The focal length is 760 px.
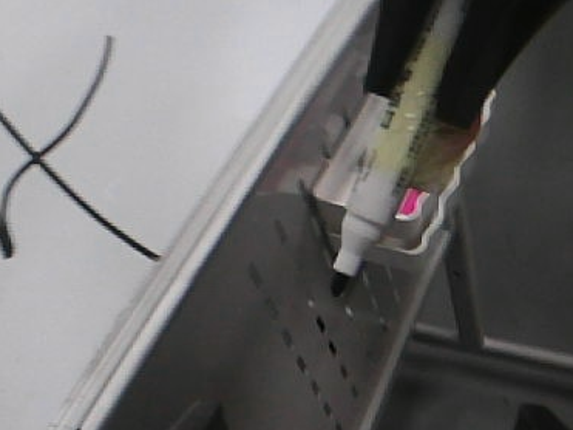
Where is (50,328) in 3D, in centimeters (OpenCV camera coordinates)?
(-9.8, 4.8, 33.1)

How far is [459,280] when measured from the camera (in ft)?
3.33

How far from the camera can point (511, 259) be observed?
132.2 cm

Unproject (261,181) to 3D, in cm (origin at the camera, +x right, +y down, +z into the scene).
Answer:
(-1.3, -1.7, 40.0)

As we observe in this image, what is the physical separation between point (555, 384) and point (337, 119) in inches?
30.13

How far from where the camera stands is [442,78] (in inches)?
8.21

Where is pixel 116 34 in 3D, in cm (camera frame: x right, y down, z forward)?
(-8.3, -8.9, 39.4)

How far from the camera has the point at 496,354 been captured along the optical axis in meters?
1.17

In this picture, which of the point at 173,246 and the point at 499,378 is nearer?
the point at 173,246

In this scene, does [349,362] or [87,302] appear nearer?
[87,302]

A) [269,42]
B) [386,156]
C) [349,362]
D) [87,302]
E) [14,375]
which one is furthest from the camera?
[349,362]

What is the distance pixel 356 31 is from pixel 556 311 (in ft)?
2.99

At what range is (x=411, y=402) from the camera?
121.6 centimetres

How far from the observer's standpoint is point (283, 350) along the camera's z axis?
1.870ft

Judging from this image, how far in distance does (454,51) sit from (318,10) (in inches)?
10.42

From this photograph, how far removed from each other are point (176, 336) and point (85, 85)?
0.13 m

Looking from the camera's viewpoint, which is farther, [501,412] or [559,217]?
[559,217]

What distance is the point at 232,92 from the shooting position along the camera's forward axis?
16.20 inches

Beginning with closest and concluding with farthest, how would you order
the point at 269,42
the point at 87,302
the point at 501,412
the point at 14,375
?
the point at 14,375
the point at 87,302
the point at 269,42
the point at 501,412

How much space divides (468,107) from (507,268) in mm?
1158

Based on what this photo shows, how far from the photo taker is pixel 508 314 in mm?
1252

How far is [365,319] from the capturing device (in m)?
0.72

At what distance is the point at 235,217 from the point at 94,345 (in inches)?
3.55
